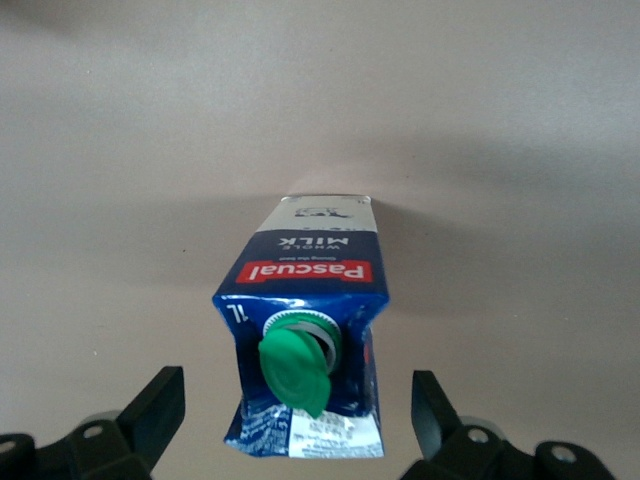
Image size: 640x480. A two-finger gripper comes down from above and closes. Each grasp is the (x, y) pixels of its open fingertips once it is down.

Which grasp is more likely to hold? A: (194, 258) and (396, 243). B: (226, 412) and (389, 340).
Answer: B

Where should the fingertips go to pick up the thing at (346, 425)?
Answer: [[221, 356], [398, 359]]

